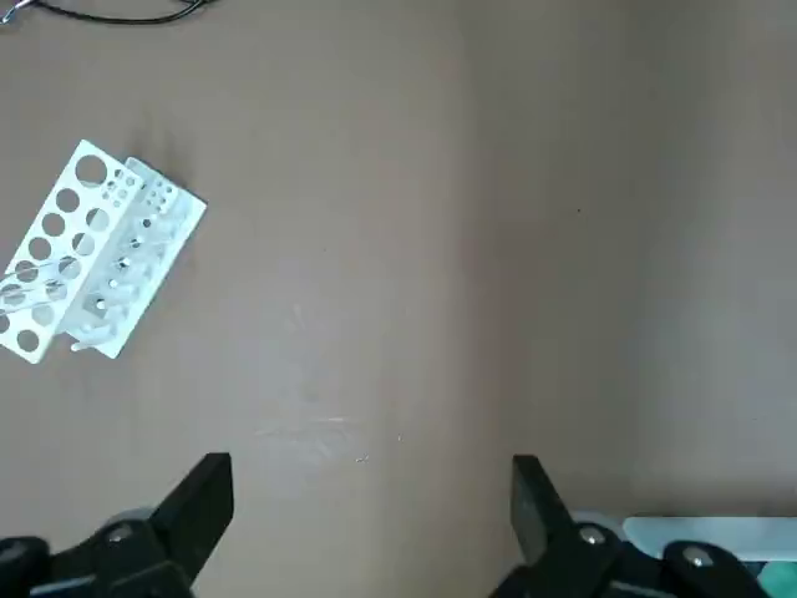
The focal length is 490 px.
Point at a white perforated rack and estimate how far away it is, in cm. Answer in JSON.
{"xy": [115, 223], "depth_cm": 46.5}
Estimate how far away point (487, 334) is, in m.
0.576
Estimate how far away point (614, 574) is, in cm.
8.7
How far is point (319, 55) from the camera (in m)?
0.537
